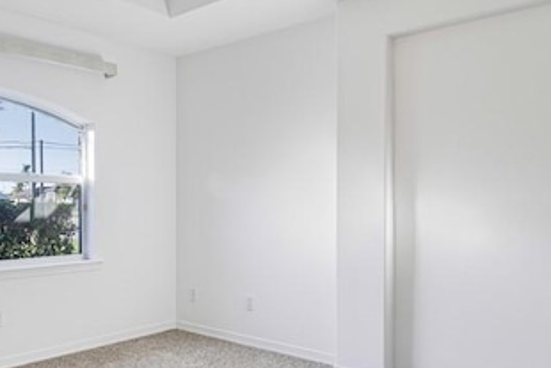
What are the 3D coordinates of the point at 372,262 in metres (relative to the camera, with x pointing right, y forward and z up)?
(0.62, 3.71, -0.52)

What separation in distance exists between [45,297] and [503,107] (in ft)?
11.0

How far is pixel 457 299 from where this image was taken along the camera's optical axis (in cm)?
354

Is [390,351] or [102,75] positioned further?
[102,75]

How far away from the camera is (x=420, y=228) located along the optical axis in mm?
3700

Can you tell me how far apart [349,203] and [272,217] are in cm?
86

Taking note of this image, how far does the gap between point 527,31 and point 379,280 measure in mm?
1646

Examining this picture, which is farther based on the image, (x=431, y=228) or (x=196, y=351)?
(x=196, y=351)

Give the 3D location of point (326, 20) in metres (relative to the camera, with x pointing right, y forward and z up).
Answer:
(0.35, 4.30, 1.20)

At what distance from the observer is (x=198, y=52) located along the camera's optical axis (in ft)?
16.6

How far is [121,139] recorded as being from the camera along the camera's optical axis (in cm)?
465

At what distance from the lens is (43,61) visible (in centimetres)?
402

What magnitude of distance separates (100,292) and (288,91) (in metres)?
2.25

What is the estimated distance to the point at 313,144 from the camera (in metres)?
4.33

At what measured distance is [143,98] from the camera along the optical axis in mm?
4869

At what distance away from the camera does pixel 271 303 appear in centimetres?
448

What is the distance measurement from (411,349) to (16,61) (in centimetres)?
341

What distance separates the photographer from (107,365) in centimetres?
382

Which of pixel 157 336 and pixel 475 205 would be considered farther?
pixel 157 336

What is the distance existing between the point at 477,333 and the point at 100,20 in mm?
3354

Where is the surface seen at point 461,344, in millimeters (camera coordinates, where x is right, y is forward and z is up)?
(1112, 3497, -988)
